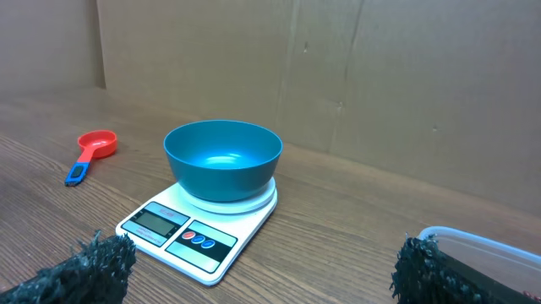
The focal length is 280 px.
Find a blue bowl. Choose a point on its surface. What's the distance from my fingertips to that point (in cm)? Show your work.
Where the fingertips would meet: at (267, 251), depth ≈ 9.5 cm
Blue bowl: at (222, 152), depth ≈ 47.2 cm
Ahead = object depth − fingertip depth = 47.2 − 9.5 = 37.7 cm
Right of the fingertips ≈ -7.8 cm
Down from the fingertips ≈ -3.2 cm
Total distance = √(ahead² + right² + down²) = √(37.7² + (-7.8)² + (-3.2)²) = 38.6 cm
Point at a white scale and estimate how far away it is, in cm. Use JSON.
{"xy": [190, 231], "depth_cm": 33.8}
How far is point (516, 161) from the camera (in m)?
0.487
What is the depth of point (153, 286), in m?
0.286
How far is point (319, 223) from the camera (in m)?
0.408
